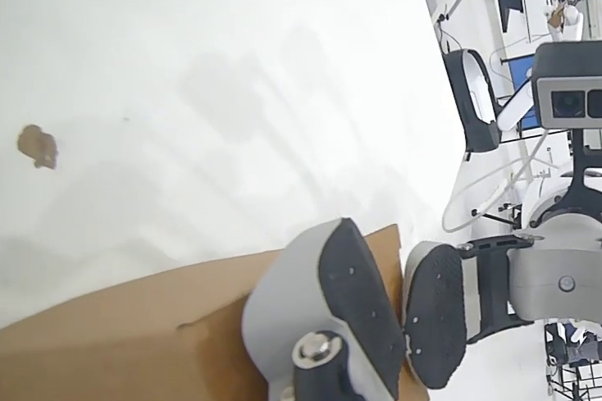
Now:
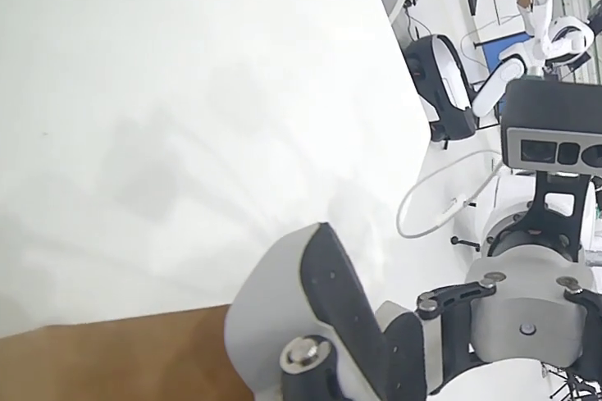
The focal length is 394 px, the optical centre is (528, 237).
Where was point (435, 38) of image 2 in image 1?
[466, 53]
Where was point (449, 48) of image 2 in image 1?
[478, 63]
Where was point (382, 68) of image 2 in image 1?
[425, 78]
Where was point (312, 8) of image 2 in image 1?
[368, 15]
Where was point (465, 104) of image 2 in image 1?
[490, 118]
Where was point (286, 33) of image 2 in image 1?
[344, 37]
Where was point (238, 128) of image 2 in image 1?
[297, 127]
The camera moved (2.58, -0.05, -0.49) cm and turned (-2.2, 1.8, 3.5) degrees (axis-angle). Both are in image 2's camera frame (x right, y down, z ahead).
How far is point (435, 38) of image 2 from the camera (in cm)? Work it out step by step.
Match in image 1: (466, 53)
Lens distortion: small
With the camera's turn undone = (466, 53) rotated by (2.2, -1.8, -3.5) degrees = (440, 38)
Parallax in x = 440 − 435 = 5 px, too small to triangulate
Estimated depth ≈ 241.4 cm
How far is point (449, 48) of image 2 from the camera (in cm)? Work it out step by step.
Match in image 1: (478, 63)
Lens distortion: small
With the camera's turn undone = (478, 63) rotated by (2.2, -1.8, -3.5) degrees = (453, 48)
Parallax in x = 453 − 449 = 4 px, too small to triangulate
Estimated depth ≈ 255.4 cm
